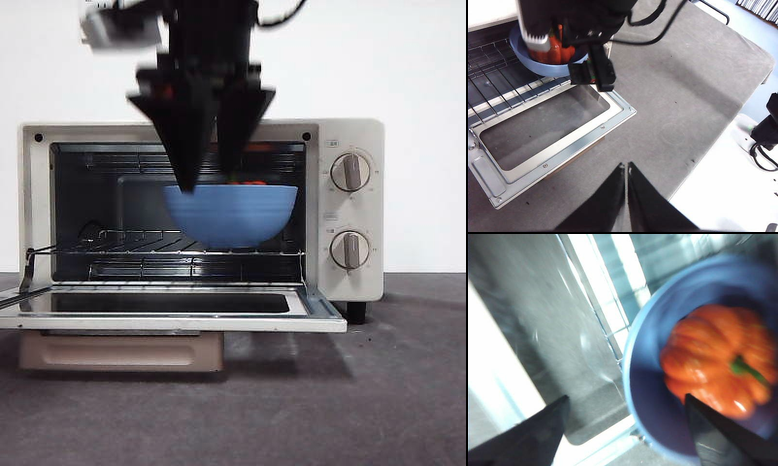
Query: Distance from the end of the fingers to the orange pumpkin @ (715, 359), please.
Result: Roughly 8.6 centimeters.
